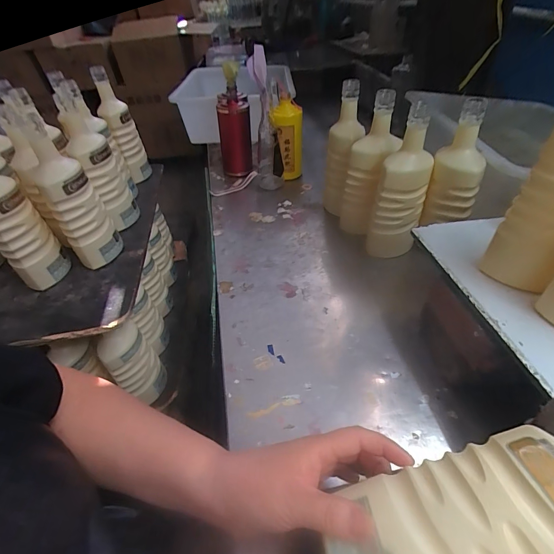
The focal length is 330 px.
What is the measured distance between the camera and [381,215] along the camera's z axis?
1.905 feet

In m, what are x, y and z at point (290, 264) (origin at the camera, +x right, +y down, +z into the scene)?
(0.027, -0.024, 0.631)

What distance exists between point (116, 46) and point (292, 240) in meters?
1.318

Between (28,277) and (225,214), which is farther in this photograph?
(225,214)

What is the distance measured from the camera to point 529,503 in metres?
0.203

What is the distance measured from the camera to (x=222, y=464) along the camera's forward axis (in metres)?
0.268

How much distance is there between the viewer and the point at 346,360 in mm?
463

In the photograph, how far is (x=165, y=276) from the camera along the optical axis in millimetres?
868

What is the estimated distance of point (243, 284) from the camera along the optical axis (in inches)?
22.86

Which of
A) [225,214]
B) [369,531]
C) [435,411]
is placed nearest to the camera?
[369,531]

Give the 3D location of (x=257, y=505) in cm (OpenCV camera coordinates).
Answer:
(-1.4, 16.6, 24.0)

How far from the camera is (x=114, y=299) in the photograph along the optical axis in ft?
1.782

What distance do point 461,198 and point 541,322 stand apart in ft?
0.856

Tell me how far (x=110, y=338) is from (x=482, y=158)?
68.3cm

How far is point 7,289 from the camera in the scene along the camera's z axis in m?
0.577

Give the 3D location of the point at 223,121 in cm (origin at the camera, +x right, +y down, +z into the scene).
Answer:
(-12.7, -36.7, 78.6)

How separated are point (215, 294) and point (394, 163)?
1.185 ft

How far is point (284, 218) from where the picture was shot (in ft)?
2.454

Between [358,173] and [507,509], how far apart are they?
0.524 metres

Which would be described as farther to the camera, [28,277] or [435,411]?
[28,277]

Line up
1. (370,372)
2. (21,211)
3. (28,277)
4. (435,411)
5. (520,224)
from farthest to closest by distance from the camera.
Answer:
(28,277), (21,211), (370,372), (435,411), (520,224)

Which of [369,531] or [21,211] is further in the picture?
[21,211]

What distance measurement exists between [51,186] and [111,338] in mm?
264
